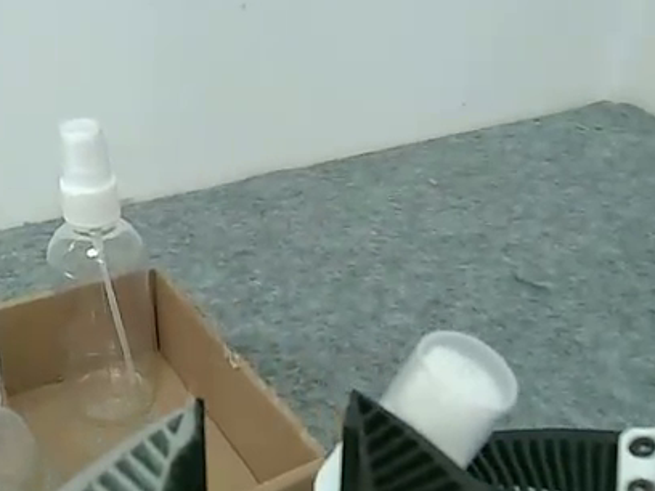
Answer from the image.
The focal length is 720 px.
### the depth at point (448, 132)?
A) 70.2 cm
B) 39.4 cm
A) 70.2 cm

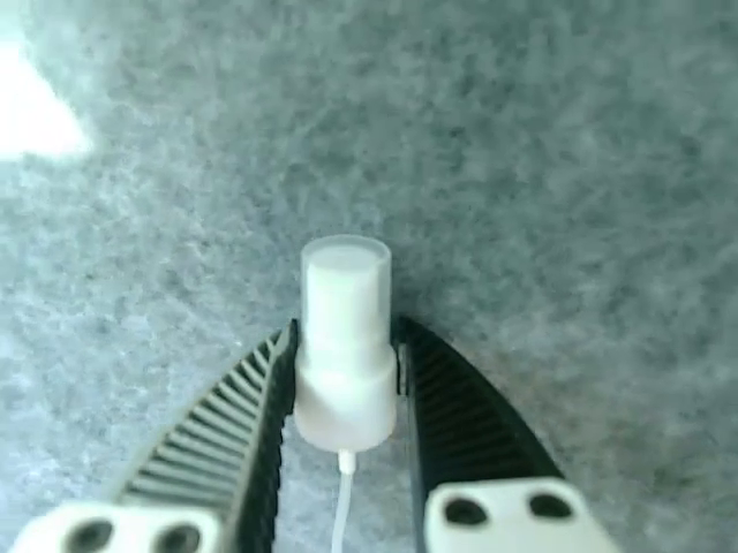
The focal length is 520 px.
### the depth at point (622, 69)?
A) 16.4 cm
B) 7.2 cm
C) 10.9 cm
C) 10.9 cm

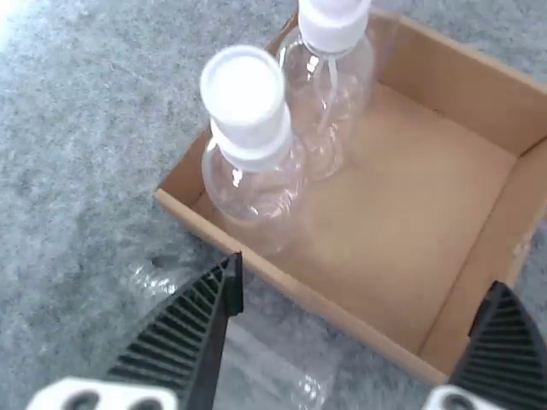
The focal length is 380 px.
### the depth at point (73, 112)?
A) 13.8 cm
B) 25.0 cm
B) 25.0 cm

